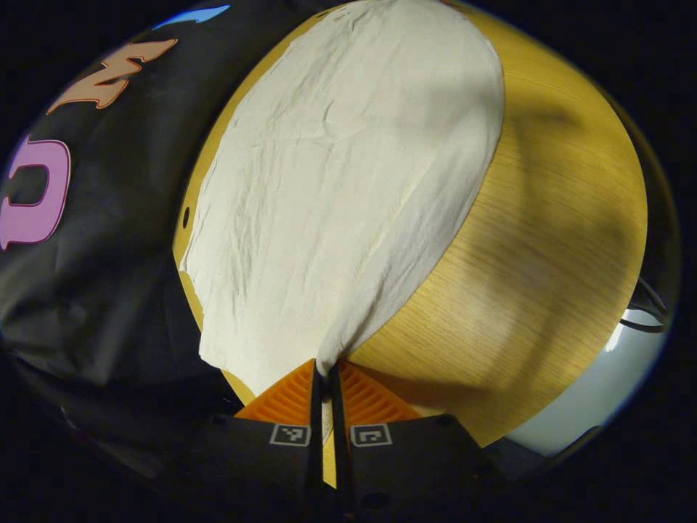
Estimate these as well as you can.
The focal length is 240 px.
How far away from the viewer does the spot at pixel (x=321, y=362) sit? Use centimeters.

It's about 13 centimeters away.

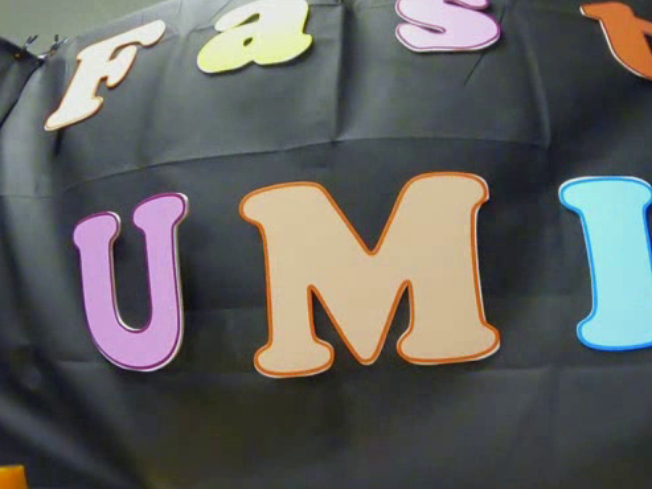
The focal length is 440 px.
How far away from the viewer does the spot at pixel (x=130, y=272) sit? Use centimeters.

It's about 68 centimeters away.

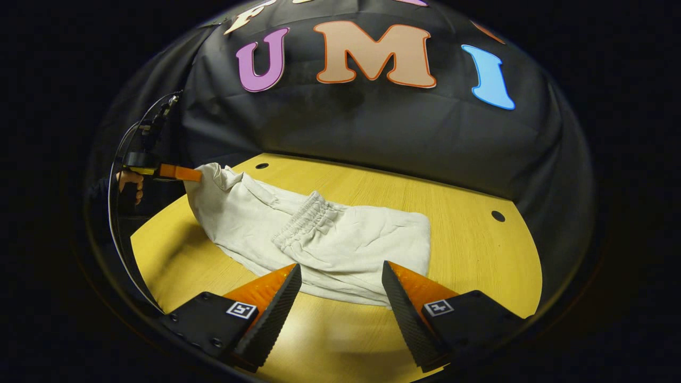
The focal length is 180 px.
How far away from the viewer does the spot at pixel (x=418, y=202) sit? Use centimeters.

It's about 43 centimeters away.

